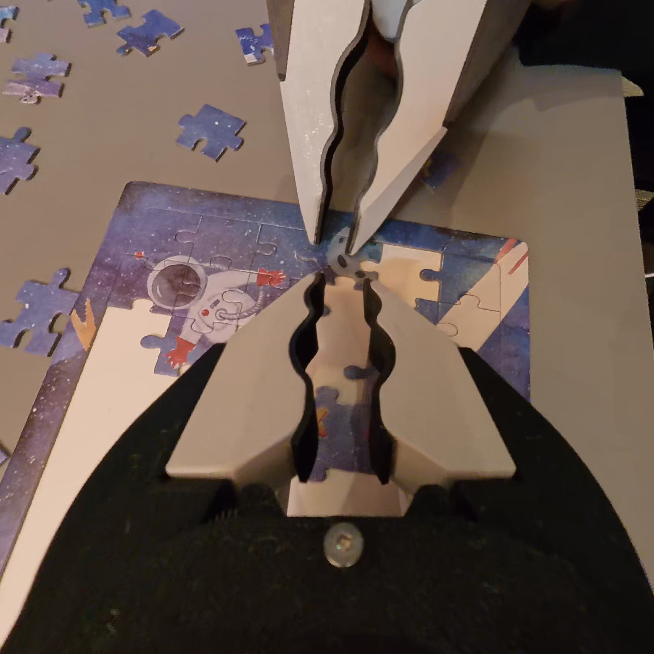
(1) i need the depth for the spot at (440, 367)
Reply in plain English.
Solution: The camera's distance to the spot at (440, 367) comes out to 8.6cm.
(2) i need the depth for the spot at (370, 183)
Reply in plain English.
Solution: The camera's distance to the spot at (370, 183) comes out to 13.5cm.
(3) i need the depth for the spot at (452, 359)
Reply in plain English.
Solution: The camera's distance to the spot at (452, 359) comes out to 8.8cm.
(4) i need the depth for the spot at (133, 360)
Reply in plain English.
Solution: The camera's distance to the spot at (133, 360) comes out to 16.0cm.
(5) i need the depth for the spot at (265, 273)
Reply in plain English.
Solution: The camera's distance to the spot at (265, 273) comes out to 17.0cm.
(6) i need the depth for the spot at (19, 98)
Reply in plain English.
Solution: The camera's distance to the spot at (19, 98) comes out to 20.1cm.
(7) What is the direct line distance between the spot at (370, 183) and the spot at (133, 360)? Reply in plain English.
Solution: The distance from the spot at (370, 183) to the spot at (133, 360) is 13.1cm.
